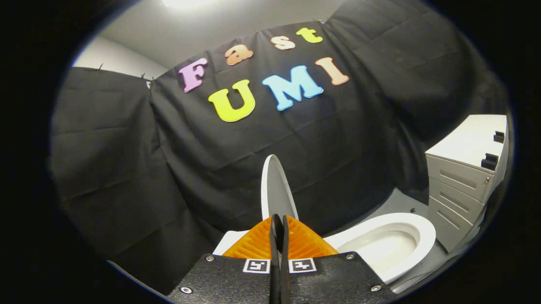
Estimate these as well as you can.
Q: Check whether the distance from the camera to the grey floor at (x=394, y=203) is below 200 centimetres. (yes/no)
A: Yes.
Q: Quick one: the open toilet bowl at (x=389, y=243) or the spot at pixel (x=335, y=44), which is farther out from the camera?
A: Comparing the spot at pixel (x=335, y=44) with the open toilet bowl at (x=389, y=243), the object at greater depth is the spot at pixel (x=335, y=44).
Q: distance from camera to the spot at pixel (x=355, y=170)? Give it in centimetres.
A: In camera coordinates, the spot at pixel (x=355, y=170) has a depth of 95.8 centimetres.
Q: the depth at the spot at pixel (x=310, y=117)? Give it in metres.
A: From the viewpoint of this photo, the spot at pixel (x=310, y=117) is 0.958 metres away.
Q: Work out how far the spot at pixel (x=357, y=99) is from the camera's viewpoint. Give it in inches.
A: The spot at pixel (x=357, y=99) appears at a camera distance of 37.5 inches.
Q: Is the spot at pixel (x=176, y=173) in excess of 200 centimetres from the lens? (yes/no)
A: No.
